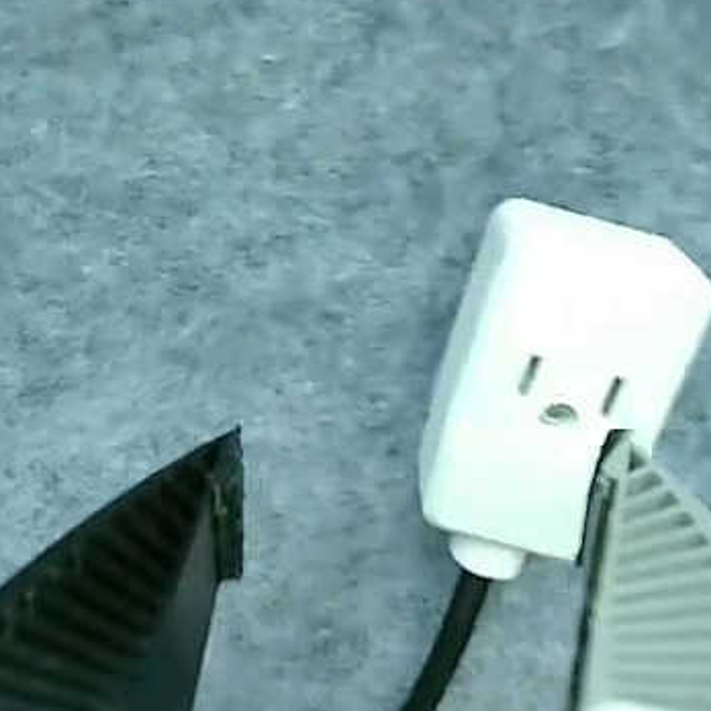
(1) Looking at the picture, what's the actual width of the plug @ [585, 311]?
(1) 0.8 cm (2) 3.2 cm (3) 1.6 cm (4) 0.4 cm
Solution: (2) 3.2 cm
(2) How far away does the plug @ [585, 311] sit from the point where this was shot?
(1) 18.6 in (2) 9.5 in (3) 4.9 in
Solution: (3) 4.9 in
